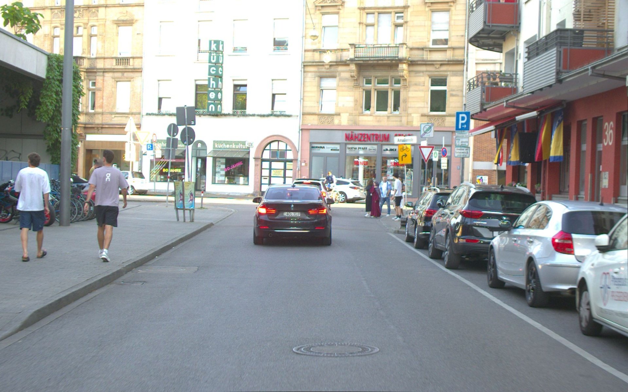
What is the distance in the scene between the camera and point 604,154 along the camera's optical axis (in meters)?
29.2

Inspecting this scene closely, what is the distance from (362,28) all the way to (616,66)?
1856 inches

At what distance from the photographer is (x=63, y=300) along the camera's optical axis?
1337cm

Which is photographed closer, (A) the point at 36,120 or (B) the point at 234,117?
(A) the point at 36,120

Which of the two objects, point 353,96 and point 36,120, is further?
point 353,96

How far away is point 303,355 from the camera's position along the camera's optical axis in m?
10.1

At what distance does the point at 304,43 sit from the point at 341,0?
12.0 ft

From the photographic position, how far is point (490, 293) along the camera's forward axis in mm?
16581

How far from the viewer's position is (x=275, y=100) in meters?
72.3

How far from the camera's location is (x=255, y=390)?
8.35 m

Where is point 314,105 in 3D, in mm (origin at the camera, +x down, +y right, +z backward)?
(-5460, 142, -71266)

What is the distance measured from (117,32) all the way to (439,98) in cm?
2356

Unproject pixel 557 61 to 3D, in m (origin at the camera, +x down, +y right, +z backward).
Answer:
(-3.23, 6.13, -27.97)

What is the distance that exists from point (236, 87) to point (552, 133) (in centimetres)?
4196

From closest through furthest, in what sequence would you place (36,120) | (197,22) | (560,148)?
(560,148) < (36,120) < (197,22)

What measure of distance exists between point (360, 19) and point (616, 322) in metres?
60.1

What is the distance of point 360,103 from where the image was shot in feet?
230

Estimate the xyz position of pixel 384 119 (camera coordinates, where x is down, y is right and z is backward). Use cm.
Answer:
(-444, 448, -6933)

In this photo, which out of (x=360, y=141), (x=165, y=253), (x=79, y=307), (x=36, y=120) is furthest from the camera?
(x=360, y=141)

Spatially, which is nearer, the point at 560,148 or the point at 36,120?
the point at 560,148

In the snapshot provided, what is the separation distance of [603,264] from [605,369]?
1.95m

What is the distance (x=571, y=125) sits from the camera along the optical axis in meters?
31.9

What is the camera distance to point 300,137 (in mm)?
71681
